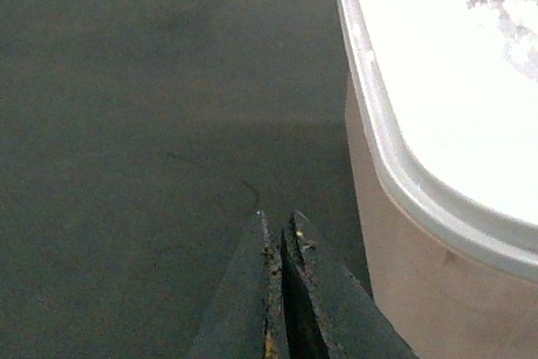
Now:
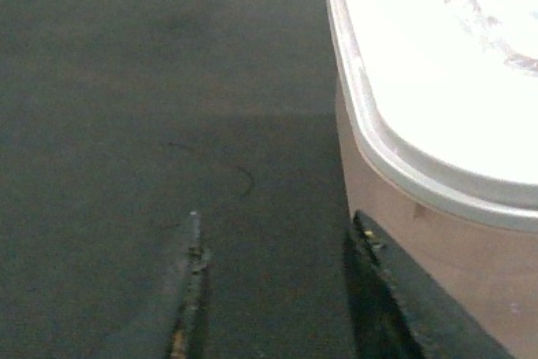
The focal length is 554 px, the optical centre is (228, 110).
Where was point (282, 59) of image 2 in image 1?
[288, 61]
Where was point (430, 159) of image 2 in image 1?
[465, 202]
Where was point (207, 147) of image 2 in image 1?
[208, 158]
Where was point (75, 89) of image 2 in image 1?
[70, 94]
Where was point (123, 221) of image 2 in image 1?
[119, 241]
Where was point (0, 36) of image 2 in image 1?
out of view
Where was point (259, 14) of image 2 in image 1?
[263, 12]
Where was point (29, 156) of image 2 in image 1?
[20, 168]
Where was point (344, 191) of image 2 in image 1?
[355, 208]
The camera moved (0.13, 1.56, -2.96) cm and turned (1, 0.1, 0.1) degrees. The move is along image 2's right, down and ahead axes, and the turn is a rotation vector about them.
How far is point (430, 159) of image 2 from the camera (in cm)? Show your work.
In image 1: (465, 202)
Lens distortion: small
Without the rotation = (465, 202) rotated by (-1, -0.1, -0.1) degrees = (465, 211)
Disparity in y = 211 − 159 = 52 px
Pixels from centre = 211 − 110 = 101 px
Depth = (focal length × move down − pixels from centre × move ahead) ÷ disparity = (554 × 1.56 − 101 × (-2.96)) ÷ 52 = (864.24 − (-298.96)) ÷ 52 = 1163.2 ÷ 52 = 22.4 cm
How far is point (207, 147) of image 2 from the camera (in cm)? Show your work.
In image 1: (208, 158)
Lens distortion: small
Without the rotation = (208, 158) rotated by (-1, -0.1, -0.1) degrees = (207, 168)
Disparity in y = 168 − 147 = 21 px
Pixels from centre = 168 − 110 = 58 px
Depth = (focal length × move down − pixels from centre × move ahead) ÷ disparity = (554 × 1.56 − 58 × (-2.96)) ÷ 21 = (864.24 − (-171.68)) ÷ 21 = 1035.92 ÷ 21 = 49.3 cm
